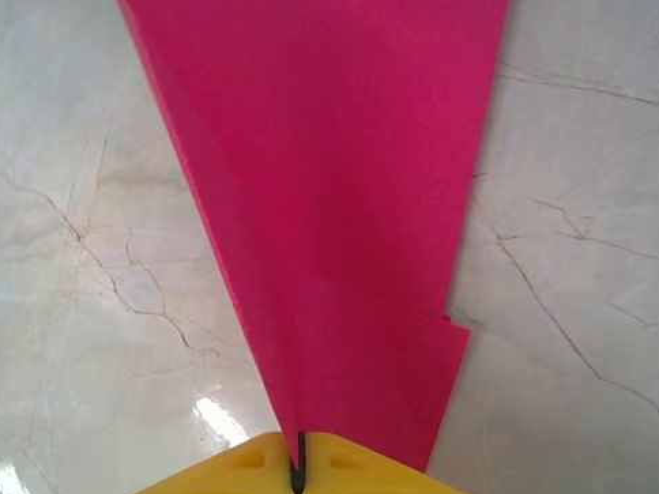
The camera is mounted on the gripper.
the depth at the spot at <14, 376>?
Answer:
Approximately 14.8 centimetres.
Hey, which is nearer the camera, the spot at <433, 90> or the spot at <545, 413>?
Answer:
The spot at <545, 413>.
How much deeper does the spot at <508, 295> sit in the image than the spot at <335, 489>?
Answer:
Approximately 3.6 centimetres.
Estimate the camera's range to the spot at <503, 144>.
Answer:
Approximately 11.3 centimetres.
